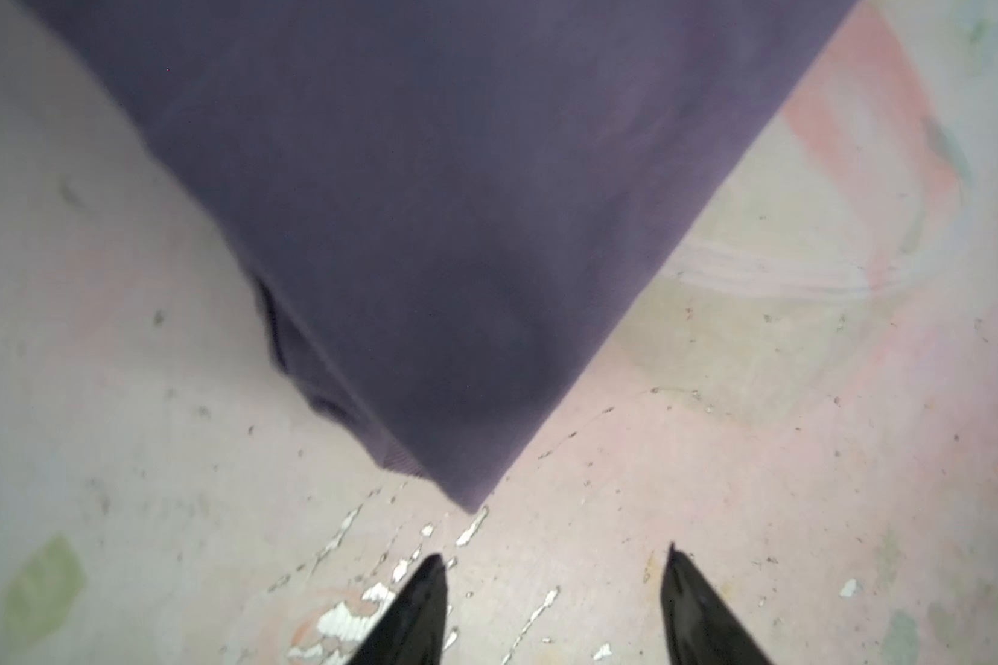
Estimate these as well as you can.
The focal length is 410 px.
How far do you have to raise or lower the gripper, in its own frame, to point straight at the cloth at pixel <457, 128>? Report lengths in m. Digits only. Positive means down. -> -0.080
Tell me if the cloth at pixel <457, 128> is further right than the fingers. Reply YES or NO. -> NO
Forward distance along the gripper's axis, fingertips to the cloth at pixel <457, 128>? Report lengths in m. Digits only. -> 0.082
